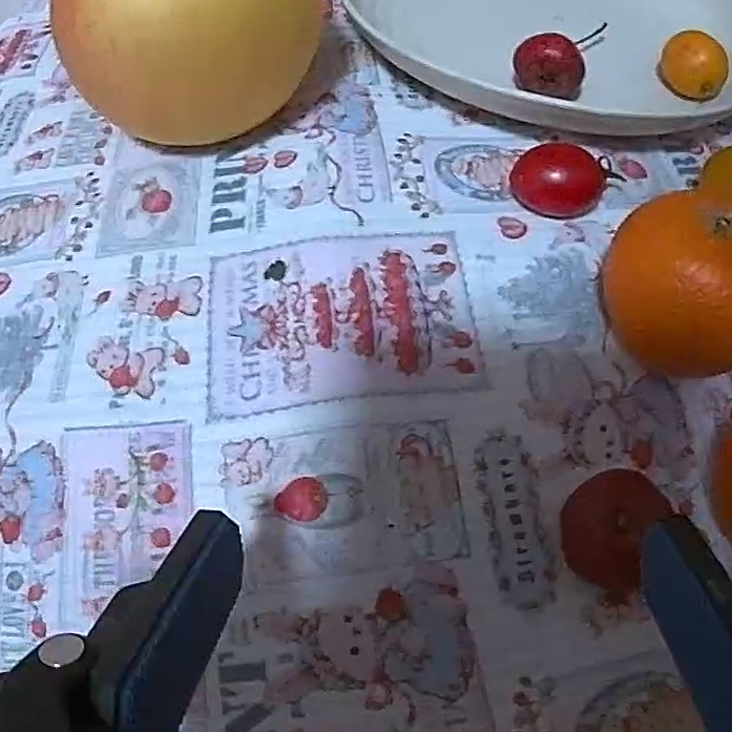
1. What's bigger in reality, the dark red fruit at (558, 176) or the big yellow apple at (190, 1)?
the big yellow apple
2. Imagine someone sliding the big yellow apple at (190, 1) over to the dark red fruit at (558, 176). Right or left, in the image?
right
3. with the big yellow apple at (190, 1) as reference, is the dark red fruit at (558, 176) up or down in the image
down
